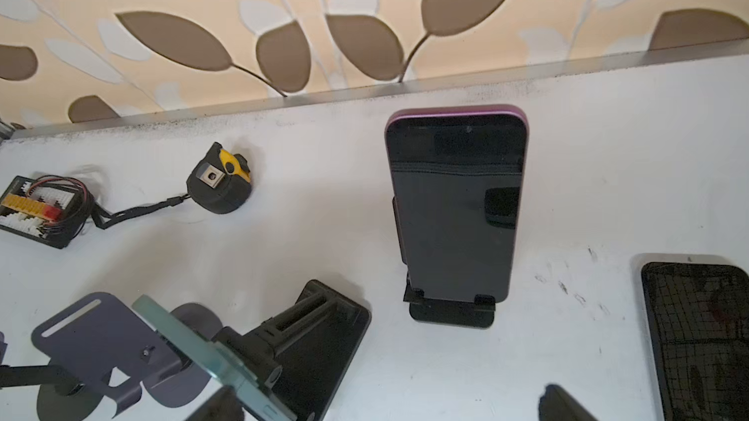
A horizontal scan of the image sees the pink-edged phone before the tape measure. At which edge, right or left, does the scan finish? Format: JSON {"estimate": "left"}
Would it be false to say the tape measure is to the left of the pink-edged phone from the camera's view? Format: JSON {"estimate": "no"}
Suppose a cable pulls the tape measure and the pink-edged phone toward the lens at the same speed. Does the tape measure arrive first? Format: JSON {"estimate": "no"}
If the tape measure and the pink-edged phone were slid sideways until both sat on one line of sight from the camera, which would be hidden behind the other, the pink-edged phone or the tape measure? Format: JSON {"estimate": "the tape measure"}
